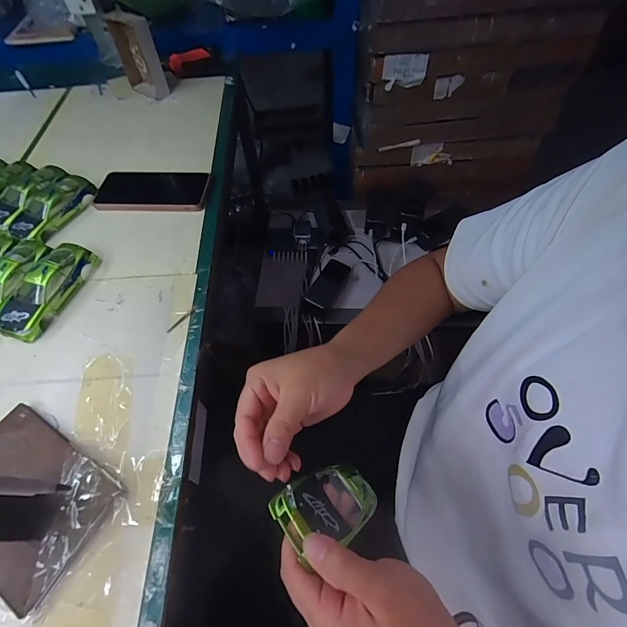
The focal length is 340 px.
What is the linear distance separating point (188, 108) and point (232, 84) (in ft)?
0.361

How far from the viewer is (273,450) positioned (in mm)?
233

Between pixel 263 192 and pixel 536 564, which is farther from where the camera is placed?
pixel 263 192

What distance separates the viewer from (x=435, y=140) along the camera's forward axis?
2.729 feet

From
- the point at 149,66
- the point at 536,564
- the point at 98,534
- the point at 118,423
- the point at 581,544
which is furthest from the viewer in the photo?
the point at 149,66

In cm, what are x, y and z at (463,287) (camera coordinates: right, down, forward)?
(15.3, -2.6, 34.7)

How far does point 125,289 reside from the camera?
423 mm

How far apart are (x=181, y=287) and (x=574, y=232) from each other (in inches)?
15.45

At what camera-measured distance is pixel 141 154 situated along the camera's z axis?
0.585m

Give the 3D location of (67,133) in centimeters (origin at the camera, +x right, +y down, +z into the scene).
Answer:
(-43.2, -31.6, 59.9)

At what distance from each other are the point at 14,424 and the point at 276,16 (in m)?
0.819

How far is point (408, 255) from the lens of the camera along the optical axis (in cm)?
82.7

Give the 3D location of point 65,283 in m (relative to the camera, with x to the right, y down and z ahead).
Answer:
(-0.296, -0.036, 0.406)

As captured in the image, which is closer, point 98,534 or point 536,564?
point 536,564

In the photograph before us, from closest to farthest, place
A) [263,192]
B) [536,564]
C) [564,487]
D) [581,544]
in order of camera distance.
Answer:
[581,544] < [564,487] < [536,564] < [263,192]

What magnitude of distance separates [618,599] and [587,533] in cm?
3.1

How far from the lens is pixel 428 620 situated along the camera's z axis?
7.28 inches

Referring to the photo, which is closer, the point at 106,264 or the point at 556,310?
the point at 556,310

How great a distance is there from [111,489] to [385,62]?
824 millimetres

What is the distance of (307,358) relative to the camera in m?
0.264

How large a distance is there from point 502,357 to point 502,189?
2.743 ft

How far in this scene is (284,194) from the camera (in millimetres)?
1130

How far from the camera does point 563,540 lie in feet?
0.724
